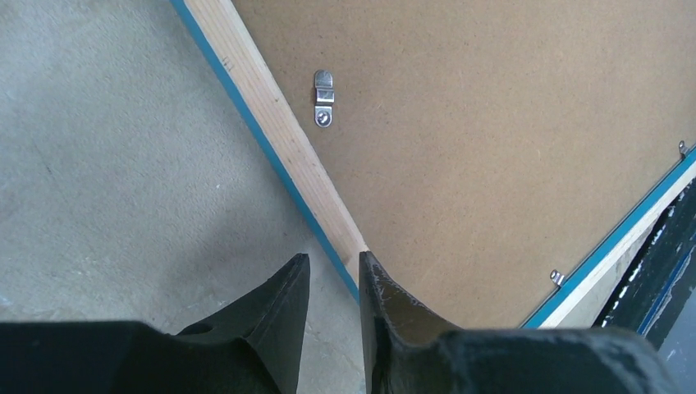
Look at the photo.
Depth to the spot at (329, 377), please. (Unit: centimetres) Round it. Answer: approximately 19 centimetres
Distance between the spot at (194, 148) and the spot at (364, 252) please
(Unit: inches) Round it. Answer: approximately 3 inches
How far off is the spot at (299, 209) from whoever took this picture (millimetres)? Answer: approximately 163 millimetres
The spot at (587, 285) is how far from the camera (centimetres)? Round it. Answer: approximately 27 centimetres
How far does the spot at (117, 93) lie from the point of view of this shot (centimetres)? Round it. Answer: approximately 13 centimetres
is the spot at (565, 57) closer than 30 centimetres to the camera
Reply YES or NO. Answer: YES
